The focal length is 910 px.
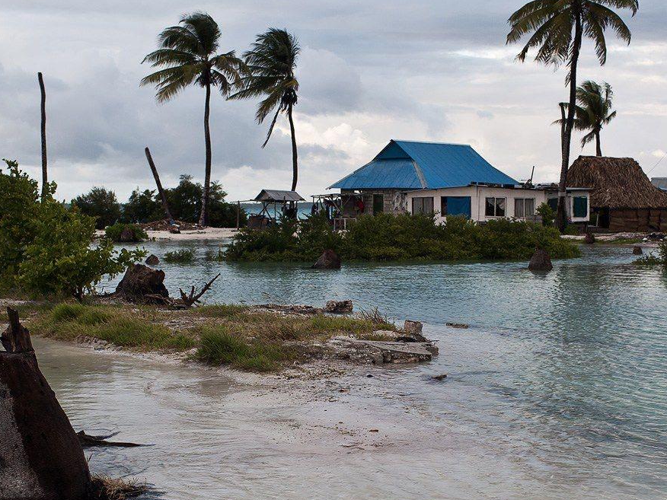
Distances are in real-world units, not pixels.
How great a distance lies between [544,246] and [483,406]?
3036 centimetres

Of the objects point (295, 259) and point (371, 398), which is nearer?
point (371, 398)

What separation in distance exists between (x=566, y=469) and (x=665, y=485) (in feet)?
2.62

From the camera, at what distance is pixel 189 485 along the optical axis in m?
6.70

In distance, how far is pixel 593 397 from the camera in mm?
10676

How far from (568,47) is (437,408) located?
1554 inches

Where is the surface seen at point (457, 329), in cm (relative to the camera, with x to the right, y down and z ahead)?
(230, 149, 1689)

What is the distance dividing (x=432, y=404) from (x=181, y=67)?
48.8 m

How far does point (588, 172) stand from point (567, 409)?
161 ft

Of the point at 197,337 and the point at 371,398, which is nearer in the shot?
the point at 371,398

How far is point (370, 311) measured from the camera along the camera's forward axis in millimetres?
18396

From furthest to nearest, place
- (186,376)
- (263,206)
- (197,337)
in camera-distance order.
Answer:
(263,206)
(197,337)
(186,376)

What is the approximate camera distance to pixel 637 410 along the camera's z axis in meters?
9.92

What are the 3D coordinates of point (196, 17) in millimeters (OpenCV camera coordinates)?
(-8331, -14232, 56674)

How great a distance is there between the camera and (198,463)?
7.28 meters

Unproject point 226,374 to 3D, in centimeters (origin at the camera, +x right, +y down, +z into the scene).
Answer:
(-133, 155, 1141)

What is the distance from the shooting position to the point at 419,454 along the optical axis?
25.3 feet

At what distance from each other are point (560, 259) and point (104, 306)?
25357 mm

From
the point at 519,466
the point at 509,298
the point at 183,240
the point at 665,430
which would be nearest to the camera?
the point at 519,466

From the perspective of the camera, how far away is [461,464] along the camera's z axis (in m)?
7.46

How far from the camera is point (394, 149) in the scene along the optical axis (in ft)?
175

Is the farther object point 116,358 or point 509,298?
point 509,298

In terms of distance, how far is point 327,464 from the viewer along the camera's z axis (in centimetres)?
729
